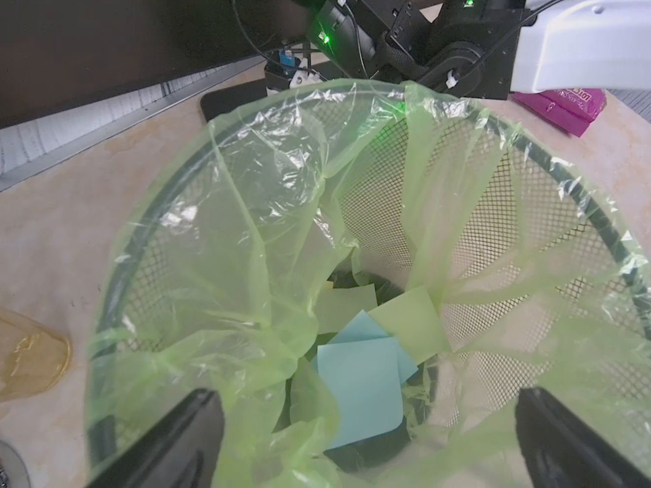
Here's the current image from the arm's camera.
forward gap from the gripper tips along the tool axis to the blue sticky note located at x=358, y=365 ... 5.2 inches.
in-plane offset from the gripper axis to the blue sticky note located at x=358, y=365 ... 0.1 inches to the right, 6.2 inches down.
